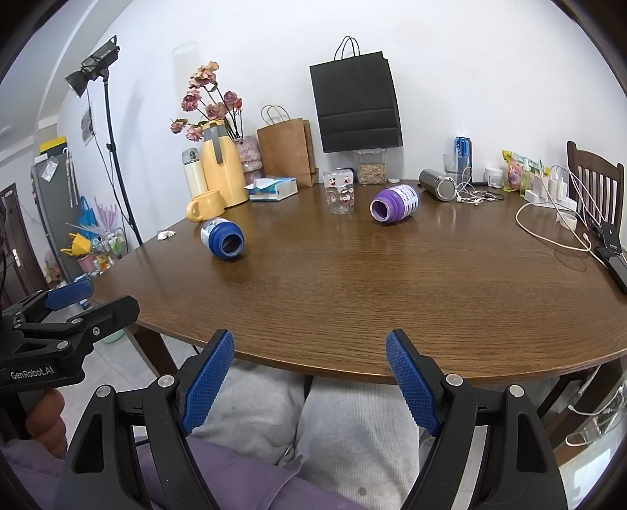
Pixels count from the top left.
I'm trying to tell which is farther from the camera, the spot at (299,375) or the spot at (308,122).
Answer:
The spot at (308,122)
Which lies at a shorter distance from the camera: the spot at (296,141) or the spot at (312,288)?
Answer:
The spot at (312,288)
Estimate depth: the spot at (430,163). In meters, please. A rough figure will do.
Answer:
0.73m
Calculate the distance from the spot at (430,163) to the spot at (296,141). In meters, please. A rough figure will do.
Answer:
0.49m
Find how much deeper the spot at (303,201) is than the spot at (217,239) in this image. In meters, please. A rough figure will do.
Answer:
0.31m
Give an estimate of the distance between the spot at (217,239) and the spot at (303,201). In meters, please. A rough figure will do.
Answer:
0.36m
